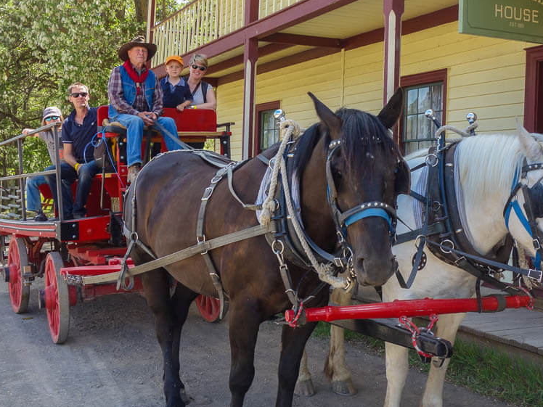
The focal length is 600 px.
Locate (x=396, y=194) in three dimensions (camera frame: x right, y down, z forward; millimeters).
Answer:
(560, -43, 2669)

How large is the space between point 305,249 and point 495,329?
9.31 feet

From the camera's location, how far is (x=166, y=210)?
4081 millimetres

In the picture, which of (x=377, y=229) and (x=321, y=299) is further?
(x=321, y=299)

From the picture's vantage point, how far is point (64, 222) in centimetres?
571

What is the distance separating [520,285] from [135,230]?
107 inches

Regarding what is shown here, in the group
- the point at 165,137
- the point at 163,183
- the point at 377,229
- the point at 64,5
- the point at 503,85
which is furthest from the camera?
the point at 64,5

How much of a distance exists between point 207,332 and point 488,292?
110 inches

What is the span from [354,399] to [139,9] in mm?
15367

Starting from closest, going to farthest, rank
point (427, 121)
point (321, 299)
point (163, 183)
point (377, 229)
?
point (377, 229)
point (321, 299)
point (163, 183)
point (427, 121)

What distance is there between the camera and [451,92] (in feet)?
25.4

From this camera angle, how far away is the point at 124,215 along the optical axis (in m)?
4.87

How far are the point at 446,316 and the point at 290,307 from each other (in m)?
1.01

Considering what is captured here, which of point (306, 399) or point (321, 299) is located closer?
point (321, 299)

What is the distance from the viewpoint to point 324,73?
10.4 meters

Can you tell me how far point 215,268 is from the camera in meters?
3.47

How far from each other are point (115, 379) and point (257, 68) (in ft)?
29.5

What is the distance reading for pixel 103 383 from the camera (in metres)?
4.75

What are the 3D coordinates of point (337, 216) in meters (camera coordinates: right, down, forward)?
(0.29, 0.06, 2.59)

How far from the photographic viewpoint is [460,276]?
3415 millimetres

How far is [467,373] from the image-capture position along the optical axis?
188 inches

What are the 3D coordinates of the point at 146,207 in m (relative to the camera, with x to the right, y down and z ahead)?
(-0.91, 0.02, 4.47)

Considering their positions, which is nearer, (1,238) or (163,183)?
(163,183)
